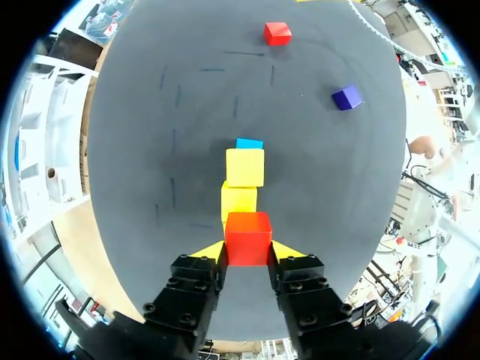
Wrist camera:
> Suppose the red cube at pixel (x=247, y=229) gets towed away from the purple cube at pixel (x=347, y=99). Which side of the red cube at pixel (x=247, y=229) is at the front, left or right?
Left.
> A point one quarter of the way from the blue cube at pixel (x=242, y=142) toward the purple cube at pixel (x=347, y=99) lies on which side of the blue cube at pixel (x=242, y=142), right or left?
Right.
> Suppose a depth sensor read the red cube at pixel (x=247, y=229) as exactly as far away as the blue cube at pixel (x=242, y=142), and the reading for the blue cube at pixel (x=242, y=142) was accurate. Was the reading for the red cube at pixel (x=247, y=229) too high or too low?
Too high.
